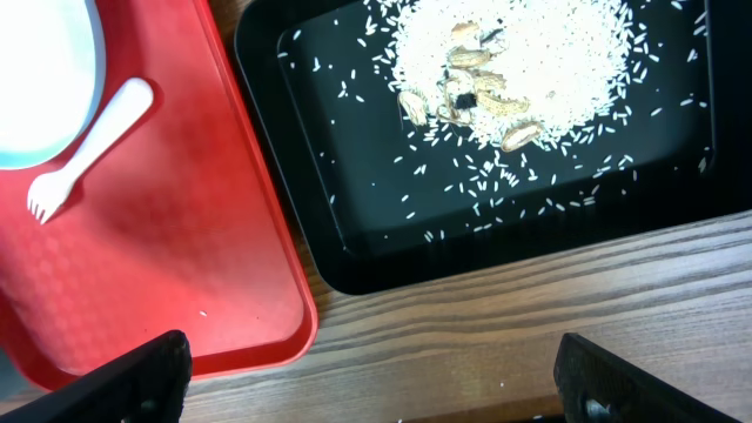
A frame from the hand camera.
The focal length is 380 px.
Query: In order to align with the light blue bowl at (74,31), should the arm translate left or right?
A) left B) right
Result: A) left
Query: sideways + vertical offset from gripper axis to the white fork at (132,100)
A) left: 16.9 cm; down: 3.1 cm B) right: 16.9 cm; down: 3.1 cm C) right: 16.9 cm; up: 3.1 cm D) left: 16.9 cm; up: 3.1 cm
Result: D) left: 16.9 cm; up: 3.1 cm
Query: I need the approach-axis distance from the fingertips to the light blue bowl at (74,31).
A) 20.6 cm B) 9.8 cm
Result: A) 20.6 cm
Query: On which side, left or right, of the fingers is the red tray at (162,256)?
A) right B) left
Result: B) left
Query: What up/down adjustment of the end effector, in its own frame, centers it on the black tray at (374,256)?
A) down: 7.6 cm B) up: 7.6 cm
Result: A) down: 7.6 cm
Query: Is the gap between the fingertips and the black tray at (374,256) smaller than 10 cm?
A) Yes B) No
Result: B) No
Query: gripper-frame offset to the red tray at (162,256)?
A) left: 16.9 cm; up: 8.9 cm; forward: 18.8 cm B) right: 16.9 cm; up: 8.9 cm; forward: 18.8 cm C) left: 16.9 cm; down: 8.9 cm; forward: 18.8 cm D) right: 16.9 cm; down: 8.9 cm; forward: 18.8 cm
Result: C) left: 16.9 cm; down: 8.9 cm; forward: 18.8 cm
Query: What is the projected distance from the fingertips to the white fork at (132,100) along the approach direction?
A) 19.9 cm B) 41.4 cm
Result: A) 19.9 cm
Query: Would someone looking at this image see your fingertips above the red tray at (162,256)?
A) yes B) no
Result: B) no
